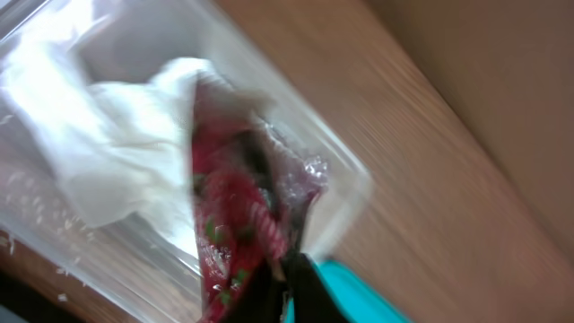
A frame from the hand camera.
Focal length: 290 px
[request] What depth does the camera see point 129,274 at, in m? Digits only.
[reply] 0.287
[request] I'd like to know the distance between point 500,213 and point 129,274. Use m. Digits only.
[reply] 0.461
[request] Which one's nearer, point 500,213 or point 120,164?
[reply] point 120,164
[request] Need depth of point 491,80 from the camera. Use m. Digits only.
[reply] 0.292
